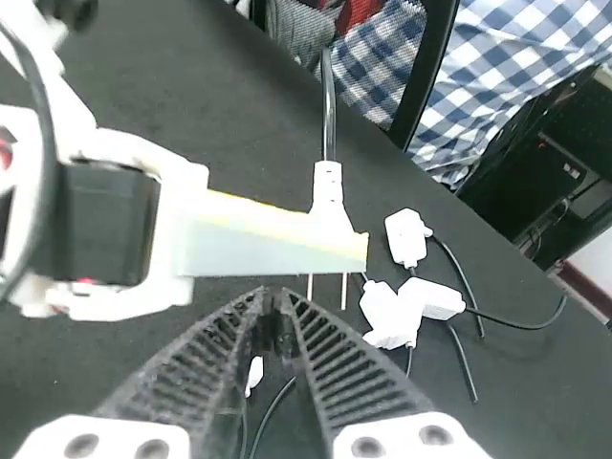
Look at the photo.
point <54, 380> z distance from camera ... 10.2in
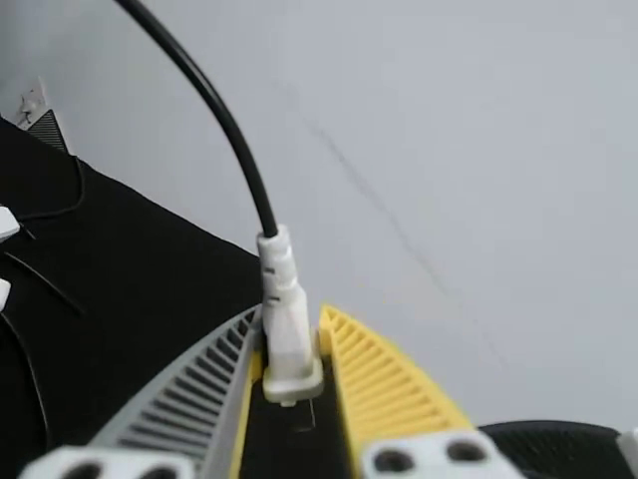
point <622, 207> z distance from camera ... 22.1in
